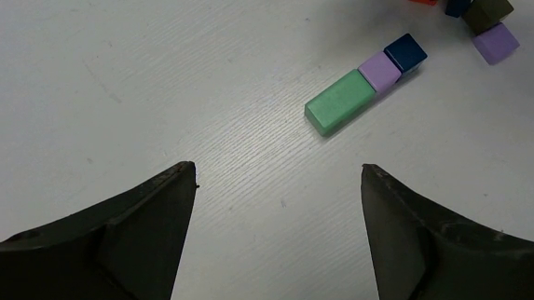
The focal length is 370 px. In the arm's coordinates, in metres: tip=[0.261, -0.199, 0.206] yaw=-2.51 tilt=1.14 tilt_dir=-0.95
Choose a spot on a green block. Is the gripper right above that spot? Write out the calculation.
Green block: at (341, 102)
Where the gripper would land: (281, 201)
Offset right in the image ≈ 0.053 m
Offset up in the image ≈ 0.085 m
Image right, in the arm's axes = (cos(yaw), sin(yaw)) = (cos(-2.51), sin(-2.51)) = (-0.807, -0.590)
Image up, in the arm's axes = (-sin(yaw), cos(yaw)) = (0.590, -0.807)
Move = offset right · image right + offset up · image up = 0.053 · (-0.807, -0.590) + 0.085 · (0.590, -0.807) = (0.007, -0.100) m
New position = tip + move = (0.261, -0.199) + (0.007, -0.100) = (0.268, -0.299) m
Distance to move = √(0.007² + (-0.100)²) = 0.100 m
Lined up (within 0.02 m)? 0.100 ≥ 0.02, so no
